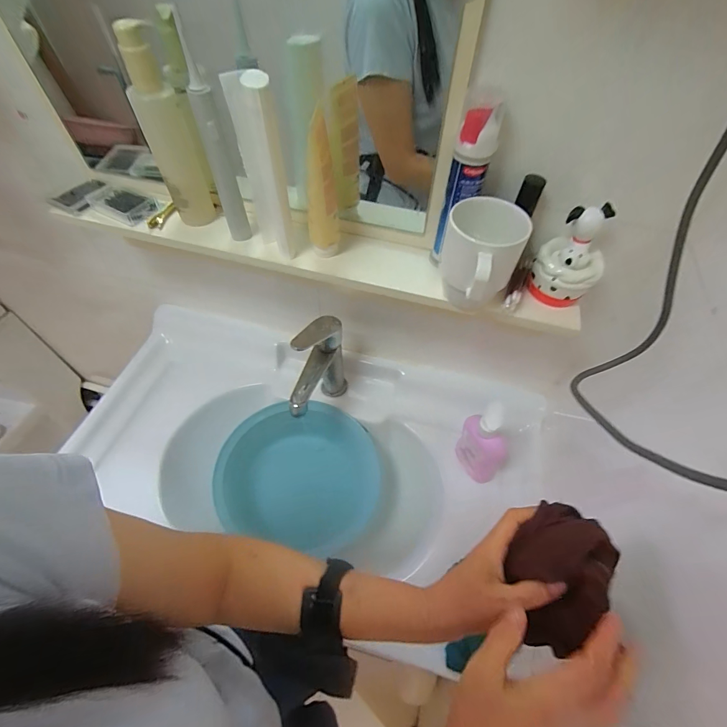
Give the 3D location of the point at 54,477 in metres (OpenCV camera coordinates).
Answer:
(-0.190, 0.071, 0.228)

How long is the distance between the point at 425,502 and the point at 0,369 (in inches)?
50.68

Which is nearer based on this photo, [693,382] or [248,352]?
[693,382]

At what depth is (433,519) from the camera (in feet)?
2.011

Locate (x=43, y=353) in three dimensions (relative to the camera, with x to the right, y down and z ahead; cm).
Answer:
(-100.1, -2.5, 118.6)

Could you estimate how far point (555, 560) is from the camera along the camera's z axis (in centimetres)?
29.4

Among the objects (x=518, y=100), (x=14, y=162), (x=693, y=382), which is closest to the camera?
(x=693, y=382)

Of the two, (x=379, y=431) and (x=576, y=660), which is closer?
(x=576, y=660)

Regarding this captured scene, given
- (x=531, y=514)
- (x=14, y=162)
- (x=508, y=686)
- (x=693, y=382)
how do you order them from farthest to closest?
(x=14, y=162)
(x=693, y=382)
(x=531, y=514)
(x=508, y=686)

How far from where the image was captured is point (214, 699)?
22.4cm

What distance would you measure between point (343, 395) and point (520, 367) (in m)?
0.332

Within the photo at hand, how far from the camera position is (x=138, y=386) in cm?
75.5

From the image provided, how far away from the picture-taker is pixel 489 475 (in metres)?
0.622

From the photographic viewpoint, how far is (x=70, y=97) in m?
2.068

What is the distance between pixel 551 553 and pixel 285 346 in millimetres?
590

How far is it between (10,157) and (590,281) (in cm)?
93.2

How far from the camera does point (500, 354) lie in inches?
25.21

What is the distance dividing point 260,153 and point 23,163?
1.869 feet

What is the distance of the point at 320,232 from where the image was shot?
44.8 cm

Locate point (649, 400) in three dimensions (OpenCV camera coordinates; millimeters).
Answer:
(382, 51, 474)

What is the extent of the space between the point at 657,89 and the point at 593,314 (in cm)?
30.3

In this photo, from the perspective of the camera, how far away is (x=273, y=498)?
25.84 inches

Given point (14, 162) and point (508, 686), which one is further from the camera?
point (14, 162)
